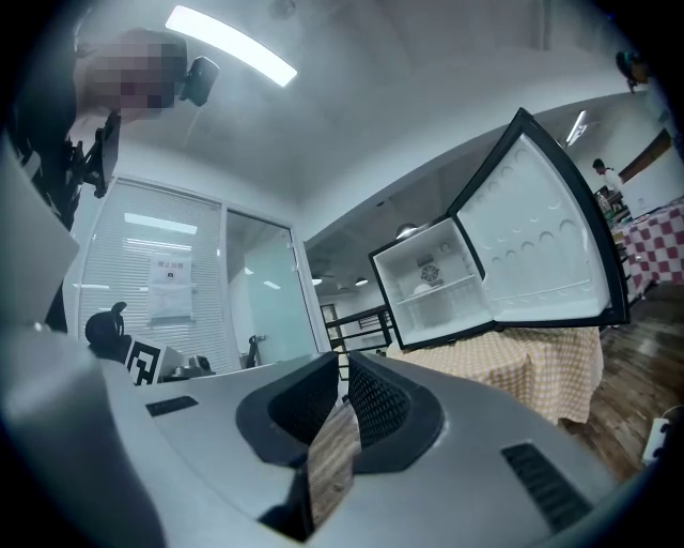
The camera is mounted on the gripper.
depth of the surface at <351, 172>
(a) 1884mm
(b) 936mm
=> (a) 1884mm
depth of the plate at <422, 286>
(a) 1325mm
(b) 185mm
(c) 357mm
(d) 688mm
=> (d) 688mm
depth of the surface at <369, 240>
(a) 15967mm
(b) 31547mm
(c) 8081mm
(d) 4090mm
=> (d) 4090mm
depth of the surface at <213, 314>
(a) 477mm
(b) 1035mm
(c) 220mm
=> (b) 1035mm
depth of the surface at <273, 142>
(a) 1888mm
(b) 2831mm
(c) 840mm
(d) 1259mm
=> (a) 1888mm
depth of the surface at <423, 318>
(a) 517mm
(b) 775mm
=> (b) 775mm
